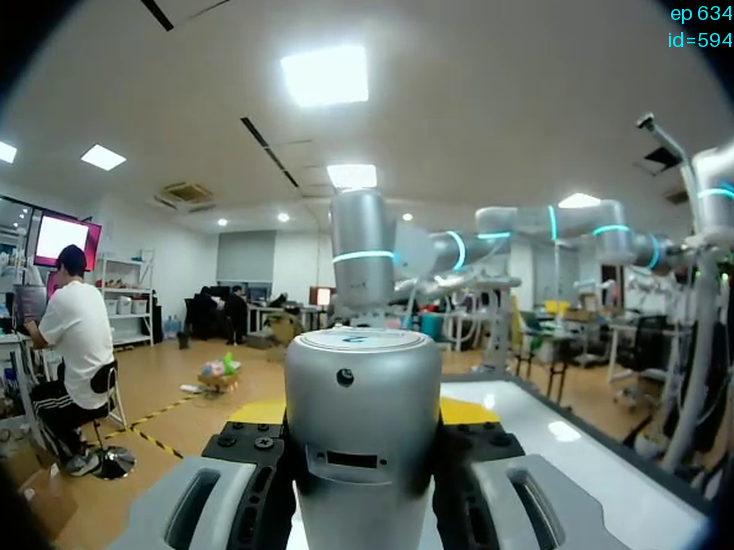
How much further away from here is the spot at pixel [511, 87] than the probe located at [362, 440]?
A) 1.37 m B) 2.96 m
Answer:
A
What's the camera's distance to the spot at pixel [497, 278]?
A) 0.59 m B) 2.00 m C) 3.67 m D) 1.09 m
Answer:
B
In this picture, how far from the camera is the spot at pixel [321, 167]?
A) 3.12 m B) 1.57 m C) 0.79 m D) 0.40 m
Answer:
A
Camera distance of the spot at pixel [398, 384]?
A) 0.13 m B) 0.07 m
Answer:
B
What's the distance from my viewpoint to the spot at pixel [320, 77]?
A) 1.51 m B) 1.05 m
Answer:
A
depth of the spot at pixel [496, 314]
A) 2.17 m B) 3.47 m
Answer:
A
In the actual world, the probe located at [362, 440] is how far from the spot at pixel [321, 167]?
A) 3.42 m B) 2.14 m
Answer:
A
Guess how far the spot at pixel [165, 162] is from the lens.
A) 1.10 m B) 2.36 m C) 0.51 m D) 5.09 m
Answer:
B
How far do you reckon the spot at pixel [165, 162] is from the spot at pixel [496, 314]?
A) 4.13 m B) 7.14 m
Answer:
A
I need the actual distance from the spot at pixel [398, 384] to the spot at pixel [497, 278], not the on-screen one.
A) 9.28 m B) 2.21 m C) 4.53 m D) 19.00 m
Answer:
B
